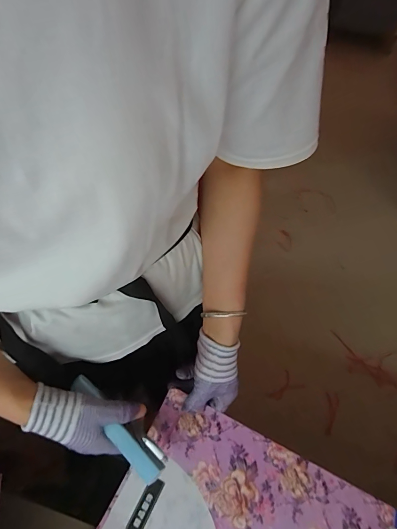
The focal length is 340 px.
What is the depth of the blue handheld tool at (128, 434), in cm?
40.6
